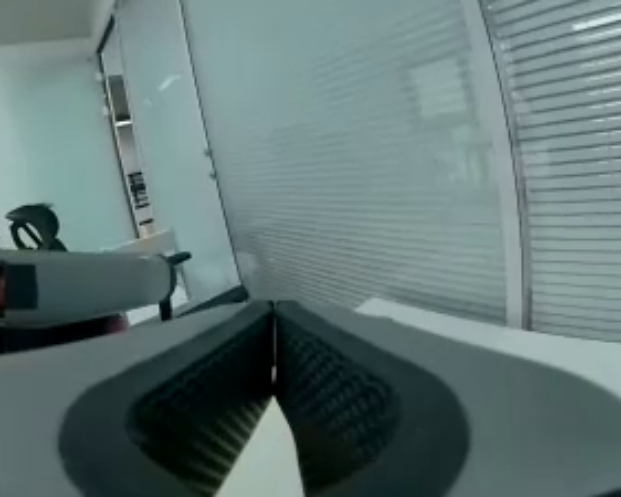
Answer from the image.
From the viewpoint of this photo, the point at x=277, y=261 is 118cm away.
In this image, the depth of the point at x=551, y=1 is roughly 36cm.
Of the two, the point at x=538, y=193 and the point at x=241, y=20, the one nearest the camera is the point at x=538, y=193.
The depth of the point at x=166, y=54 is 124cm.
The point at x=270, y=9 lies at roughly 74cm from the camera.
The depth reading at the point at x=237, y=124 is 104cm.
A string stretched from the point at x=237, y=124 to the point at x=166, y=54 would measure 63cm.
